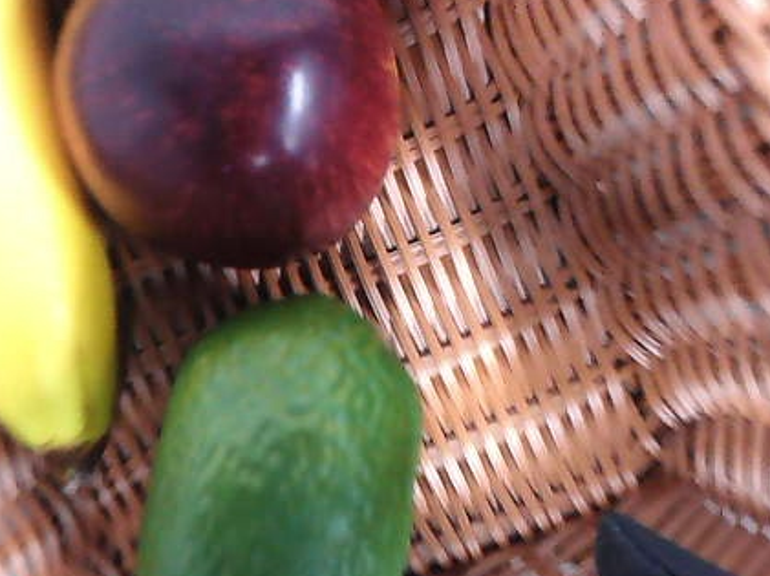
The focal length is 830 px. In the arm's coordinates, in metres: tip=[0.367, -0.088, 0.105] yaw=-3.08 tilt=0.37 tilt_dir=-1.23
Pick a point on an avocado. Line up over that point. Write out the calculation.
Avocado: at (280, 507)
Going straight down, the gripper lands at: (310, 515)
Gap right in the picture ≈ -0.006 m
Gap up in the picture ≈ 0.001 m
Picture right, in the arm's axes = (cos(yaw), sin(yaw)) = (cos(-3.08), sin(-3.08)) = (-0.998, -0.062)
Picture up, in the arm's axes = (-sin(yaw), cos(yaw)) = (0.062, -0.998)
Move = gap right × picture right + gap up × picture up = -0.006 × (-0.998, -0.062) + 0.001 × (0.062, -0.998) = (0.006, -0.001) m
Goal = tip + move = (0.367, -0.088) + (0.006, -0.001) = (0.373, -0.089) m
Distance to move = √(0.006² + (-0.001)²) = 0.006 m
Lined up before the move (within 0.02 m)? 0.006 < 0.02, so yes
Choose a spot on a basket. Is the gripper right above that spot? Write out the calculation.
Basket: at (555, 267)
Going straight down, the gripper lands at: (310, 515)
Gap right in the picture ≈ 0.050 m
Gap up in the picture ≈ 0.045 m
Picture right, in the arm's axes = (cos(yaw), sin(yaw)) = (cos(-3.08), sin(-3.08)) = (-0.998, -0.062)
Picture up, in the arm's axes = (-sin(yaw), cos(yaw)) = (0.062, -0.998)
Move = gap right × picture right + gap up × picture up = 0.050 × (-0.998, -0.062) + 0.045 × (0.062, -0.998) = (-0.047, -0.048) m
Goal = tip + move = (0.367, -0.088) + (-0.047, -0.048) = (0.320, -0.136) m
Distance to move = √((-0.047)² + (-0.048)²) = 0.067 m
Lined up (within 0.02 m)? 0.067 ≥ 0.02, so no
